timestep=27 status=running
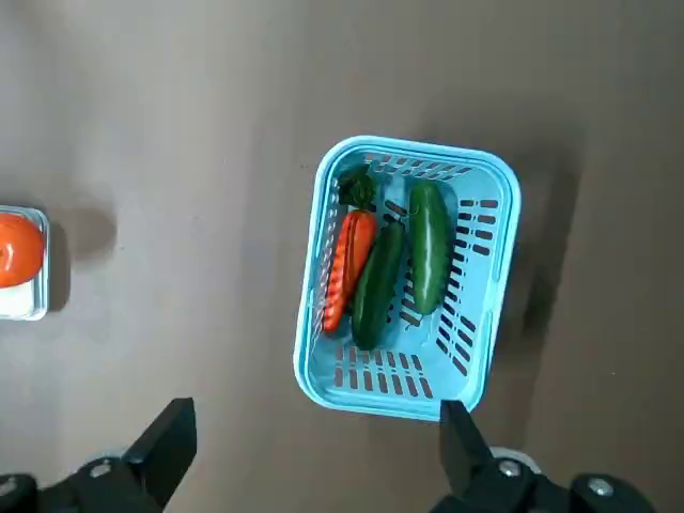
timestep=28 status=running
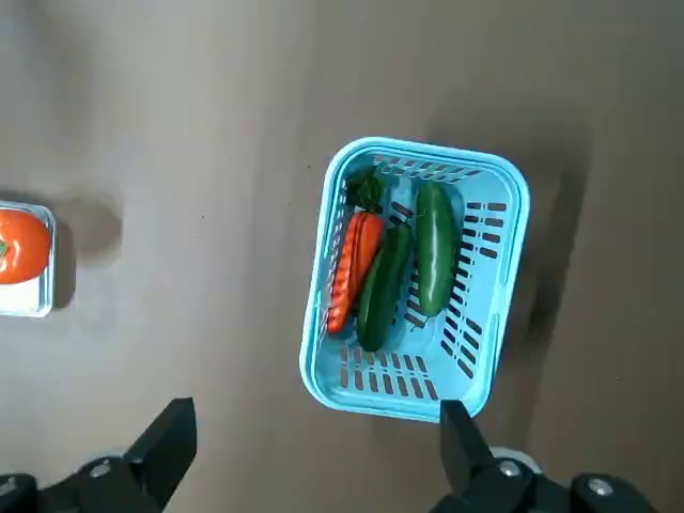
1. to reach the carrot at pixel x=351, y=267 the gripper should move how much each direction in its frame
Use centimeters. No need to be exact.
2 centimeters right / 0 centimeters up / 37 centimeters forward
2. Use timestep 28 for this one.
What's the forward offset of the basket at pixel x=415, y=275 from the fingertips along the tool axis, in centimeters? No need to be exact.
40 centimeters
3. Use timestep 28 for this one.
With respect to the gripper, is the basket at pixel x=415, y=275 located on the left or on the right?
right
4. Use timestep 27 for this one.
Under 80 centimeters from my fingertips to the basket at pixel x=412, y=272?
yes
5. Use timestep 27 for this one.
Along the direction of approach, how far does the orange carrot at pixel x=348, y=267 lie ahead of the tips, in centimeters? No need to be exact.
37 centimeters
